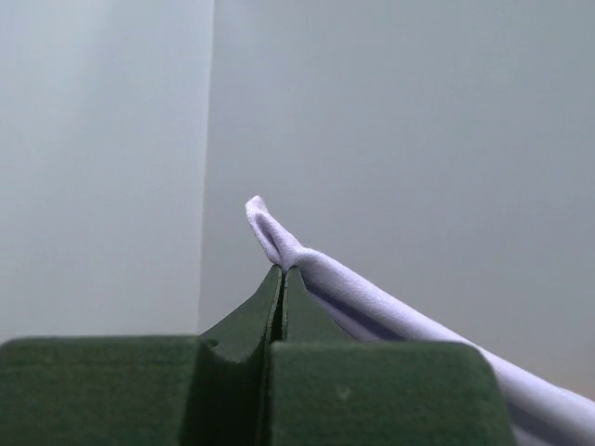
**Could you estimate how far the point at (531, 106) is from the camera?**
The depth of the point at (531, 106) is 619 millimeters.

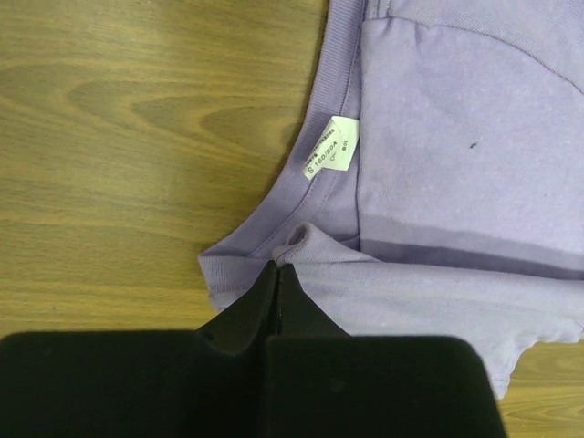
**Could you estimate how far the point at (81, 38) is from the camera?**
The depth of the point at (81, 38) is 131 millimeters.

